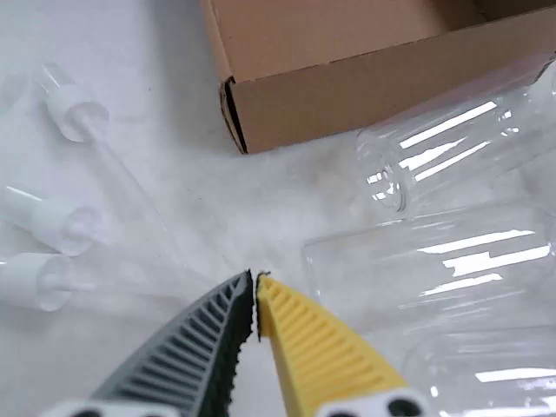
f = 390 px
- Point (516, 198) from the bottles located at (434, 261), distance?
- 1.8 inches
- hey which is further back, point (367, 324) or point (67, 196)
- Point (67, 196)
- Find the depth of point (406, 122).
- 7.6 inches
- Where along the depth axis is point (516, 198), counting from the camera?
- 6.8 inches
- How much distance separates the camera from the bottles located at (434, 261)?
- 6.6 inches
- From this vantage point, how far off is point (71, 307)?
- 6.7 inches
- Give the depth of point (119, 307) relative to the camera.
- 6.7 inches
